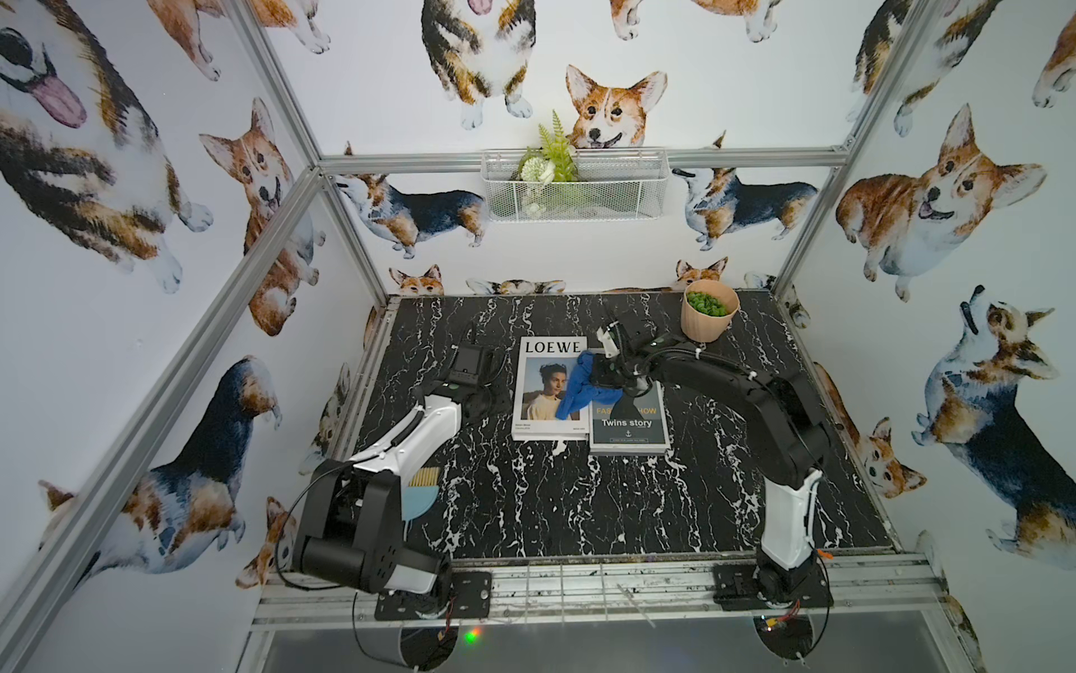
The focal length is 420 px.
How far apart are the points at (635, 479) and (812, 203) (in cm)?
81.9
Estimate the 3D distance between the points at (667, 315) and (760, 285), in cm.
33.2
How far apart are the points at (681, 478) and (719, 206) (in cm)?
67.4
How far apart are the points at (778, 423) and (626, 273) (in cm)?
78.4
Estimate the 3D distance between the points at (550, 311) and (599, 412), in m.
0.370
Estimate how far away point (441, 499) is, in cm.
86.8
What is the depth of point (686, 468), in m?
0.906
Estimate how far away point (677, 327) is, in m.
1.161
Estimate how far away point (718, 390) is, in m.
0.596
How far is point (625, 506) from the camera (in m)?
0.858
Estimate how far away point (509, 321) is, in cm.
118.5
